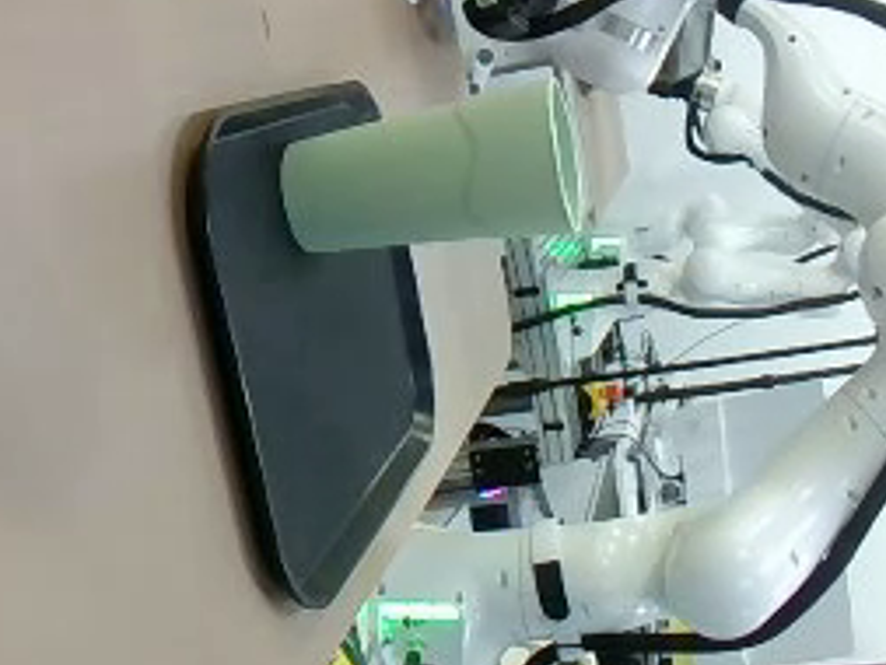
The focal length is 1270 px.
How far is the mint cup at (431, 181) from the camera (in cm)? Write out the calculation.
Actual size ≈ 6.8 cm
Endpoints: (426, 113), (437, 239)
Size in the image = √((437 - 426)² + (239 - 113)²) = 126 px
Depth = focal length · actual size / size in the image = 1270 · 6.8 / 126 = 68.5 cm
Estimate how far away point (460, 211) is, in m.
0.671
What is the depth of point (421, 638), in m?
1.173
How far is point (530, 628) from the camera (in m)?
1.174
